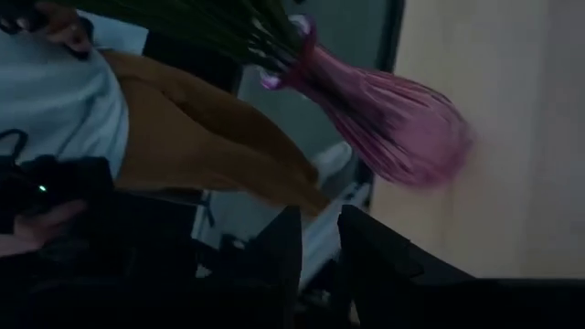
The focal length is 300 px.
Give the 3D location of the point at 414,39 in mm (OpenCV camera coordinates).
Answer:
(103, -109, 255)

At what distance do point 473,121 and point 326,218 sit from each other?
12.4cm

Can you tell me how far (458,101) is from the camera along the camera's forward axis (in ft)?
0.705

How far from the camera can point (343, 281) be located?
0.240m

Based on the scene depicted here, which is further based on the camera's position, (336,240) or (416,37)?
(416,37)

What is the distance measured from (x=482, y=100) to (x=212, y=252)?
1.150 ft

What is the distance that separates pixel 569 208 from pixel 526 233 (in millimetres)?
24

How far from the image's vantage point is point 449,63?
0.227 meters

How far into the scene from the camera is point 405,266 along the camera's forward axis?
0.206ft

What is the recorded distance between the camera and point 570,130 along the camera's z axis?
0.545ft

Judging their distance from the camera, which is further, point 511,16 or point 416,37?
point 416,37

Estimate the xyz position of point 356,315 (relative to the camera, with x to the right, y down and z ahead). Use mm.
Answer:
(47, 116, 228)

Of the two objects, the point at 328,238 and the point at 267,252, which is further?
the point at 328,238

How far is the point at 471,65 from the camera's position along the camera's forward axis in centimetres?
21.4

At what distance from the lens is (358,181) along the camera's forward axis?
25.7 centimetres

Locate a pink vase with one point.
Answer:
(384, 115)

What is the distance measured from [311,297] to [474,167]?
156 mm

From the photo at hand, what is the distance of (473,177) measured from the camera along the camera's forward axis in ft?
0.643
